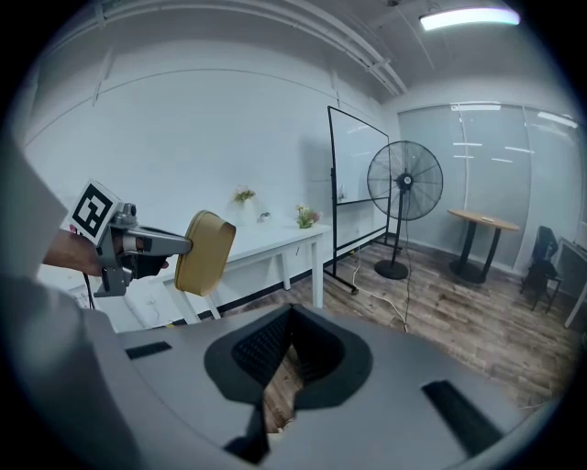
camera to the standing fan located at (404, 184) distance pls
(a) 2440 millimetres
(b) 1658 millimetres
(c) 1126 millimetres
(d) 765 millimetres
(c) 1126 millimetres
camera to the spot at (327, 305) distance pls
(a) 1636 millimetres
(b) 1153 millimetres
(b) 1153 millimetres
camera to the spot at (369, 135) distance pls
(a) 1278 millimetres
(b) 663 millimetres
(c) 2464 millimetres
(a) 1278 millimetres
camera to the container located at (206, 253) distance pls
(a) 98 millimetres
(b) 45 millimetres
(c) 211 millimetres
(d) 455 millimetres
(c) 211 millimetres
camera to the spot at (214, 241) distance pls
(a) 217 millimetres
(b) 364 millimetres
(a) 217 millimetres
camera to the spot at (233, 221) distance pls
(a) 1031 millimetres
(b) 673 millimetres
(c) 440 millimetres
(a) 1031 millimetres
